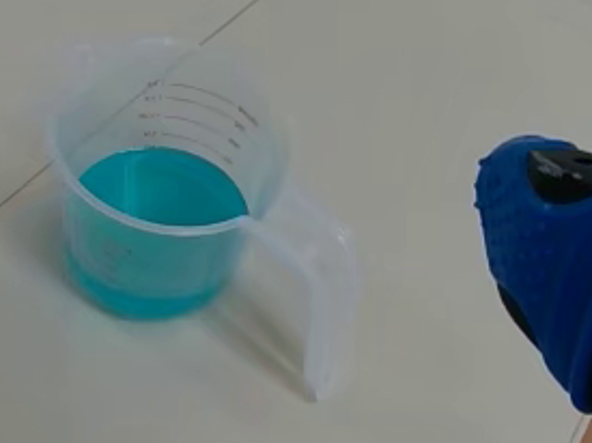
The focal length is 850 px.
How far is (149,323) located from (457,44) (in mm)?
252

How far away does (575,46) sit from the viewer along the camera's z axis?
0.503 meters

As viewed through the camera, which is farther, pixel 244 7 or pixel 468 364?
pixel 244 7

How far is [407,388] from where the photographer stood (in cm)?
35.5

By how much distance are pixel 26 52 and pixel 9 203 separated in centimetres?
10.0

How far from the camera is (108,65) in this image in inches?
12.76

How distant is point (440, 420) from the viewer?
0.349 m

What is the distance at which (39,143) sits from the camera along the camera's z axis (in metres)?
0.397

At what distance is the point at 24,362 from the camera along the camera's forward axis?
1.087 feet

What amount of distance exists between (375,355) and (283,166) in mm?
97

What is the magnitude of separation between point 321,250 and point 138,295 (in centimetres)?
7.8

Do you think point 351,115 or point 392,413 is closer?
point 392,413

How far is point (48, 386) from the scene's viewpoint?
0.328 meters

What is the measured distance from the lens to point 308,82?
0.450m

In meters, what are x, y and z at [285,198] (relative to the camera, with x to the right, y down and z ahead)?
(-0.004, -0.008, 0.305)

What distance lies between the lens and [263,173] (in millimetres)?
341

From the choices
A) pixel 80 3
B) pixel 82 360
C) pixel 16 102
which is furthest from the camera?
pixel 80 3

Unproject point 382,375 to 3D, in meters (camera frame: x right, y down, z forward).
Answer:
(0.034, 0.062, 0.356)

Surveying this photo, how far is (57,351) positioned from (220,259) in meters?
0.079

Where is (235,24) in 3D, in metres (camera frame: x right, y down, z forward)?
(-0.034, -0.111, 0.467)

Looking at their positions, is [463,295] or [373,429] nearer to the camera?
[373,429]

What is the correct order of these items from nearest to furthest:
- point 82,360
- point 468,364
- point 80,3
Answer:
1. point 82,360
2. point 468,364
3. point 80,3
